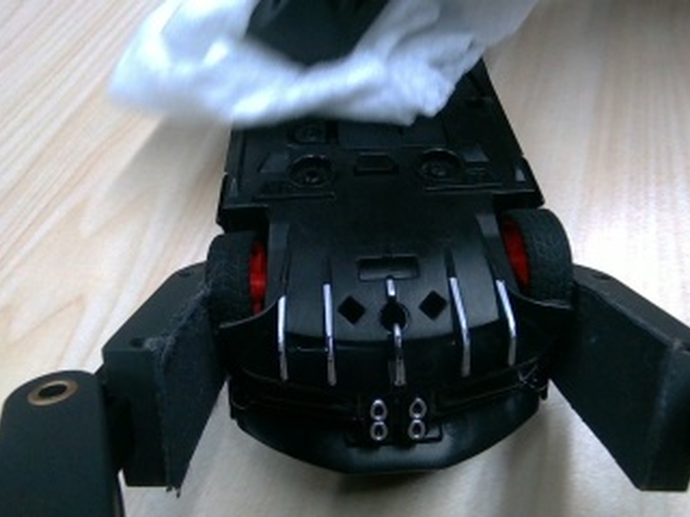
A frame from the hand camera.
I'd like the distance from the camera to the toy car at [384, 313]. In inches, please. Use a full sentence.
The toy car at [384, 313] sits 2.9 inches from the camera.
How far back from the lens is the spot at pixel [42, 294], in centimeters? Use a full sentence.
The camera sees the spot at pixel [42, 294] at a depth of 14.2 centimeters.
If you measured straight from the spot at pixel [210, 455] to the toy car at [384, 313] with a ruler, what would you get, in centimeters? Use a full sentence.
The distance of the spot at pixel [210, 455] from the toy car at [384, 313] is about 6.7 centimeters.
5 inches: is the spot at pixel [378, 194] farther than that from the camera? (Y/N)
N.
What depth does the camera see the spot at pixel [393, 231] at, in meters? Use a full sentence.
The spot at pixel [393, 231] is at a depth of 0.081 meters.
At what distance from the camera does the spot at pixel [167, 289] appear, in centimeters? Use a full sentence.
The spot at pixel [167, 289] sits 8.0 centimeters from the camera.
